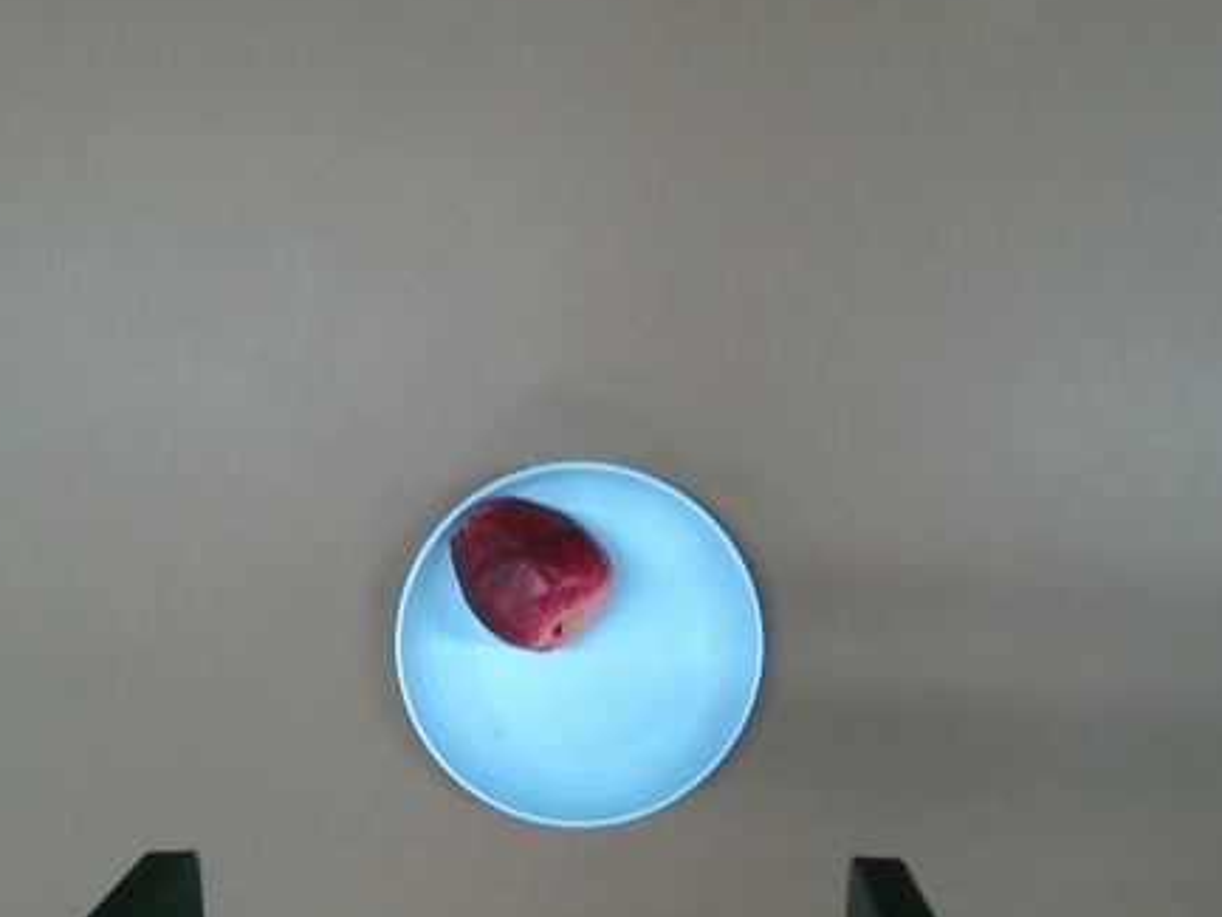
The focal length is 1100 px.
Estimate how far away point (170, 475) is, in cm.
61.1
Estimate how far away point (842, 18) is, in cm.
60.2
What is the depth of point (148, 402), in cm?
60.9
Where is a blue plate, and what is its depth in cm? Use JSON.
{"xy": [613, 723], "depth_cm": 61.6}
